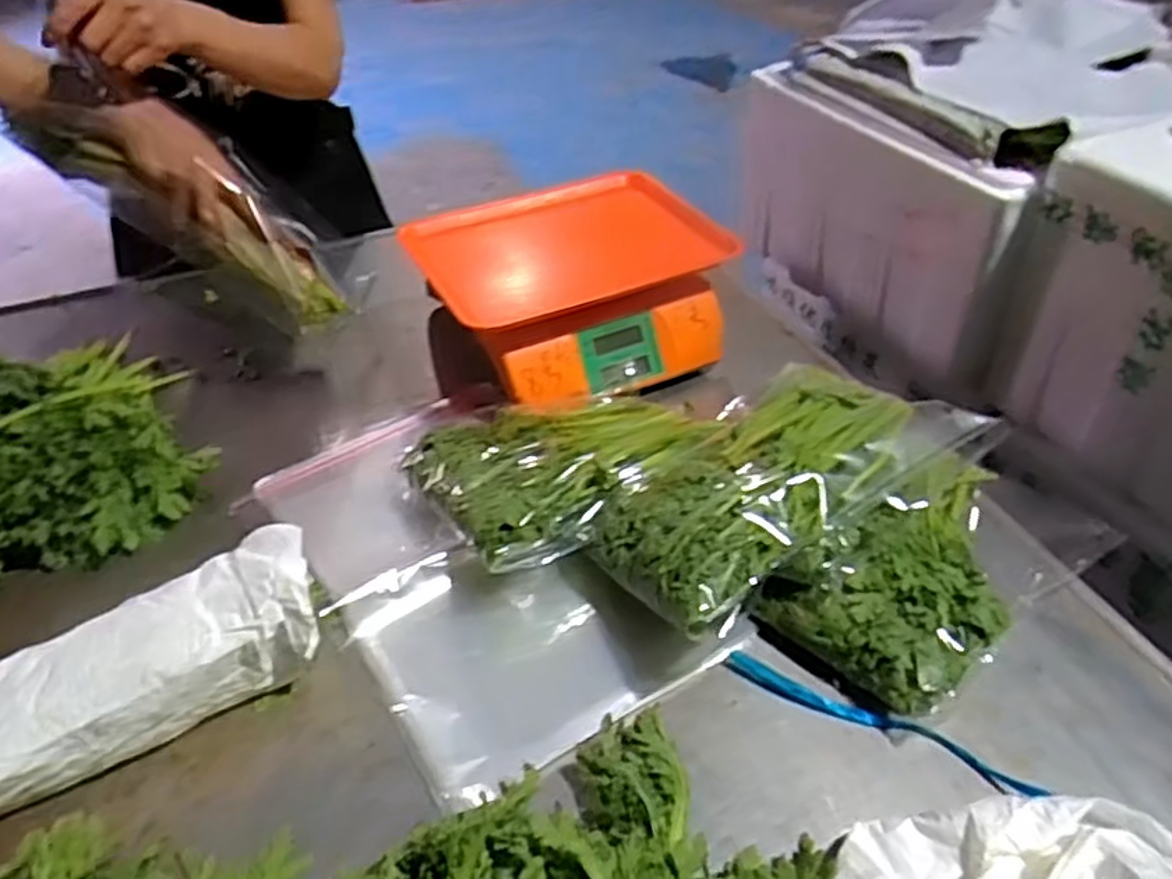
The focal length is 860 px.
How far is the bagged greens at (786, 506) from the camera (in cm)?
67.7
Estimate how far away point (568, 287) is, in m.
0.82
